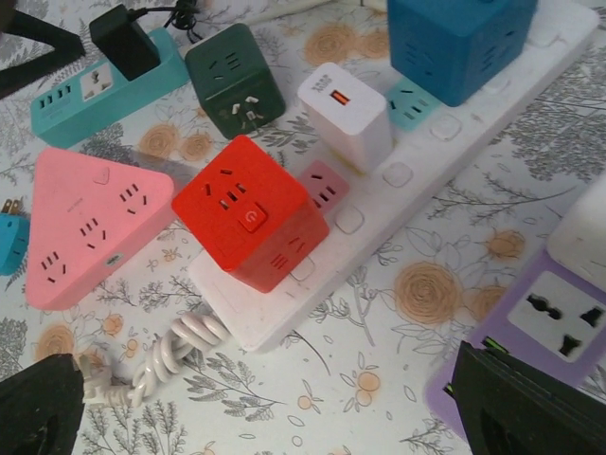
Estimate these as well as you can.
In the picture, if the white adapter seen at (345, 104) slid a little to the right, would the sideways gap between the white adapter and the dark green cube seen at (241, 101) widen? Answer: yes
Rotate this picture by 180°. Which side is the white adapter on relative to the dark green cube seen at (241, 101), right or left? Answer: left
